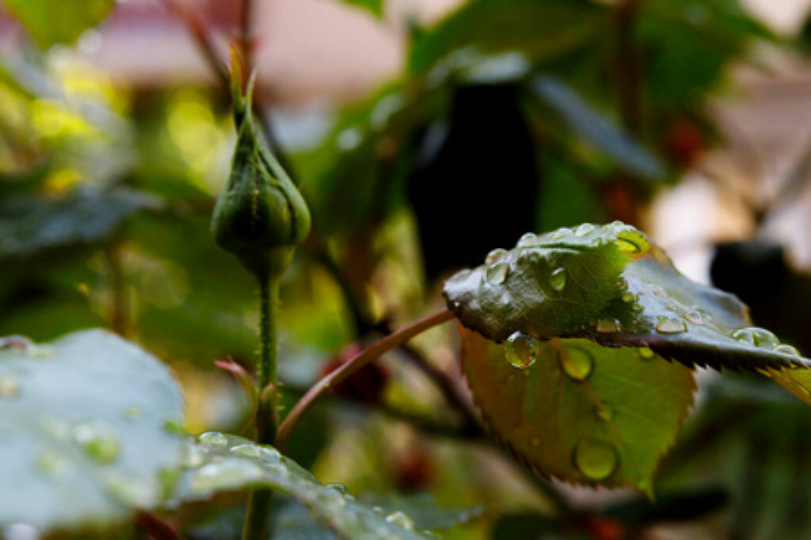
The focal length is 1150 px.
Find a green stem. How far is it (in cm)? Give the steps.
Location: (354, 368)
Opposite edges: (276, 438), (447, 310)
Size in the image = √((447 − 276)² + (438 − 310)²) = 214 px
Actual size ≈ 2.4 cm
Distance from the camera = focal length × actual size / size in the image = 1150 × 2.4 / 214 = 12.9 cm
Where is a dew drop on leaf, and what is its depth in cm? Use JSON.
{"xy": [595, 459], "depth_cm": 13.9}
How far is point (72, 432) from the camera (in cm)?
9.1
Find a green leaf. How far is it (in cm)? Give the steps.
Location: (581, 407)
Opposite edges: (467, 382), (678, 429)
Size in the image = √((678 − 467)² + (429 − 382)²) = 216 px
Actual size ≈ 2.6 cm
Distance from the camera = focal length × actual size / size in the image = 1150 × 2.6 / 216 = 13.8 cm
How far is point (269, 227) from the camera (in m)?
0.13
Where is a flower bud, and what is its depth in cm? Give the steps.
Location: (258, 198)
Opposite edges: (235, 58), (269, 276)
Size in the image = √((269 − 235)² + (276 − 58)²) = 221 px
Actual size ≈ 2.4 cm
Distance from the camera = focal length × actual size / size in the image = 1150 × 2.4 / 221 = 12.5 cm
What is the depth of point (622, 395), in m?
0.14
